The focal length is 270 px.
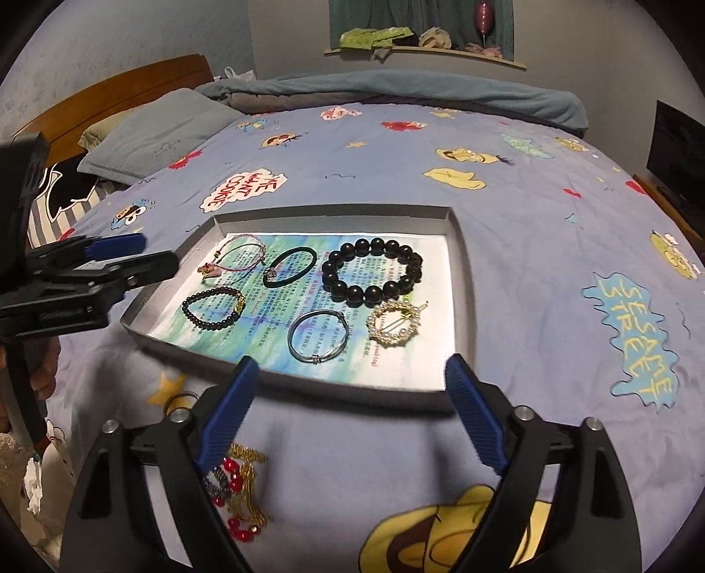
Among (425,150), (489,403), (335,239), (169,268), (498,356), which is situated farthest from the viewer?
(425,150)

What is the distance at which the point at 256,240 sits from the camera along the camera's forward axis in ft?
1.017

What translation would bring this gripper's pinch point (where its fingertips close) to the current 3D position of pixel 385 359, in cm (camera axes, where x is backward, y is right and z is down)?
(-4.9, 2.4, 1.1)

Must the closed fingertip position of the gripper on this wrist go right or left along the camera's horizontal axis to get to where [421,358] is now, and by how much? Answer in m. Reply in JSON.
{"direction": "right", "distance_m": 0.048}

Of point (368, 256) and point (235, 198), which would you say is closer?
point (368, 256)

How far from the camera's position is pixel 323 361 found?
0.184m

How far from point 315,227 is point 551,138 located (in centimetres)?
85.6

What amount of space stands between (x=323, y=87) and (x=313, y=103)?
8.9 cm

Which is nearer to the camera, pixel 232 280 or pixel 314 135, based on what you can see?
pixel 232 280

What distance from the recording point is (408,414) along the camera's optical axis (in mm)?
146

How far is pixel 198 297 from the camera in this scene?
0.812 feet

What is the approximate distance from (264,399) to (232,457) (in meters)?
0.048

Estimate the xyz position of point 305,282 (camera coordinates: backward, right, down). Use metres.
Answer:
(-0.246, -0.040, -0.006)

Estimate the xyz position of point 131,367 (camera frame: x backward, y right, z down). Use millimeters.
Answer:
(-196, -215, 77)

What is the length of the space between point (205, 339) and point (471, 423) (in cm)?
21.1

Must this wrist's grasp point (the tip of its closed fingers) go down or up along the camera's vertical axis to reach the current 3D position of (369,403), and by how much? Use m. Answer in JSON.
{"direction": "down", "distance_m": 0.029}

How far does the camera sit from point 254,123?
2.656 feet

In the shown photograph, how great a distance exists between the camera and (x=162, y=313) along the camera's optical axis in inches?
9.47

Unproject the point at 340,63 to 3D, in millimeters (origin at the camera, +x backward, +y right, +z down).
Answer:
(-1631, -69, -1834)

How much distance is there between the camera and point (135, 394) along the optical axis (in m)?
0.178

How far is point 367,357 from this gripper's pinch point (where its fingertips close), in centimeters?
5.5

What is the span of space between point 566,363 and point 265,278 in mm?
275

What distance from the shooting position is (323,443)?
144 millimetres

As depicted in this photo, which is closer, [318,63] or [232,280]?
[232,280]

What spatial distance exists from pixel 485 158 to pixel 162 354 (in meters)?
0.591

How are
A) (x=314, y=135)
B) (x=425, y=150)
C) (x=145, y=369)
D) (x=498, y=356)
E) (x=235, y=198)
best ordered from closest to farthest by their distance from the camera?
(x=498, y=356) < (x=145, y=369) < (x=235, y=198) < (x=425, y=150) < (x=314, y=135)

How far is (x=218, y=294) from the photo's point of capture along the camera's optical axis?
0.250m
